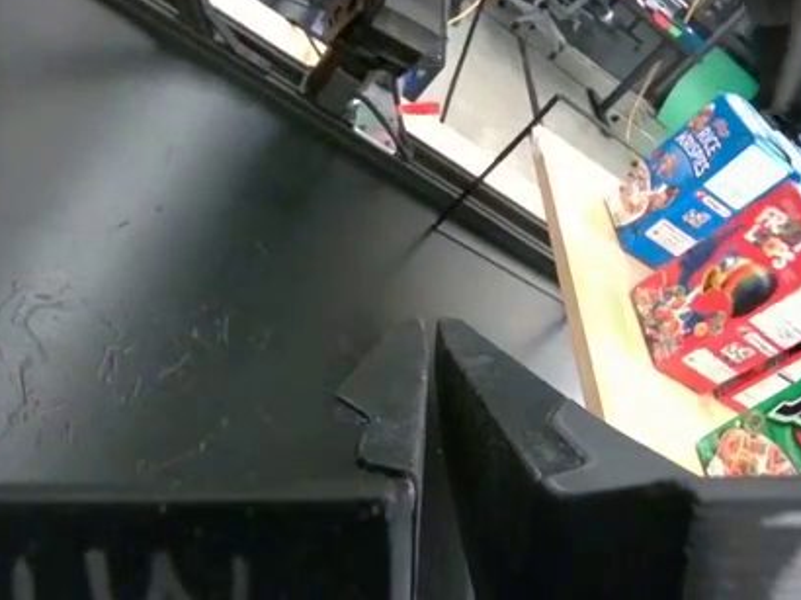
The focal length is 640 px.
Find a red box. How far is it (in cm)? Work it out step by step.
Location: (778, 278)
Opposite edges: (718, 233), (783, 351)
Apparent span = √((783 - 718)² + (351 - 233)²) = 135 px
Physical span ≈ 8.2 cm
Depth = focal length · physical span / apparent span = 640 · 8.2 / 135 = 38.9 cm
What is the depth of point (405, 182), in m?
0.670
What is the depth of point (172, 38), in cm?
59.5
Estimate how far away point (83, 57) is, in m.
0.505
